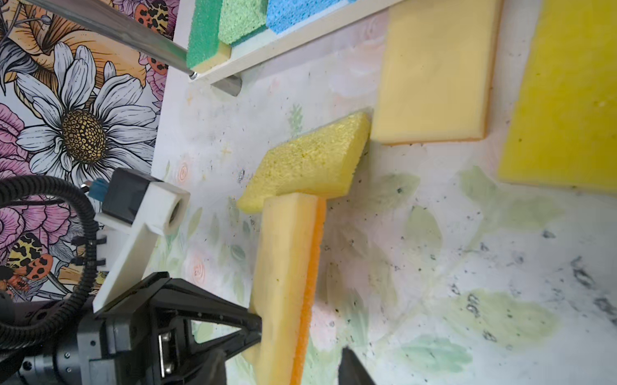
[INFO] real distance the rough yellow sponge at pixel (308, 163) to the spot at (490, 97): 12.8 centimetres
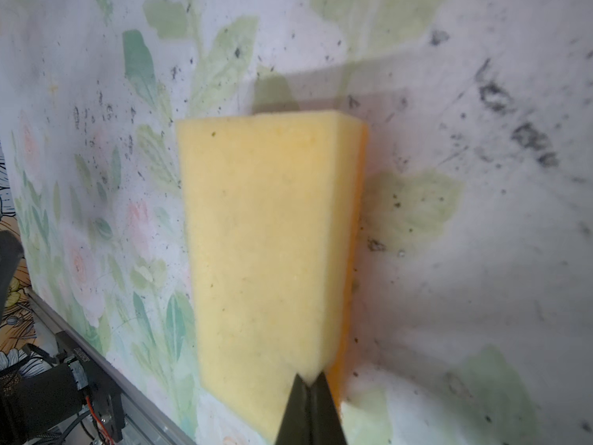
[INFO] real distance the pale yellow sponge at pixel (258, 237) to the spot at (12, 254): 18.1 centimetres
